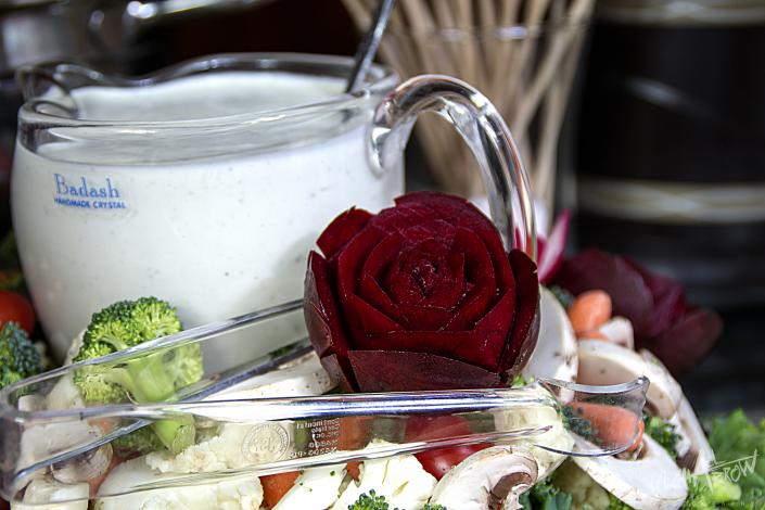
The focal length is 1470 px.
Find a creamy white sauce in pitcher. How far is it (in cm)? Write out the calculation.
Location: (188, 205)
Endpoints: (22, 247), (399, 163)
Size in pixels = √((399 - 22)² + (247 - 163)²) = 386 px
Physical size ≈ 11.7 cm
Depth = focal length · physical size / size in pixels = 1470 · 11.7 / 386 = 44.6 cm
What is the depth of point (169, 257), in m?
0.441
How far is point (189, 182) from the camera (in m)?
0.435
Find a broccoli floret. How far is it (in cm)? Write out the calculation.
Location: (141, 369)
Endpoints: (113, 304), (177, 451)
Size in pixels = √((177 - 113)² + (451 - 304)²) = 160 px
Physical size ≈ 4.6 cm
Depth = focal length · physical size / size in pixels = 1470 · 4.6 / 160 = 42.3 cm
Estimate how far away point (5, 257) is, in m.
0.560
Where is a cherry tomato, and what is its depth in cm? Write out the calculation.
Location: (441, 432)
Endpoints: (409, 420), (464, 458)
Size in pixels = √((464 - 409)² + (458 - 420)²) = 67 px
Physical size ≈ 1.8 cm
Depth = focal length · physical size / size in pixels = 1470 · 1.8 / 67 = 39.5 cm
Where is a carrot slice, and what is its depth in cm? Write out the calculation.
Location: (611, 423)
Endpoints: (572, 404), (641, 438)
Size in pixels = √((641 - 572)² + (438 - 404)²) = 77 px
Physical size ≈ 2.1 cm
Depth = focal length · physical size / size in pixels = 1470 · 2.1 / 77 = 40.1 cm
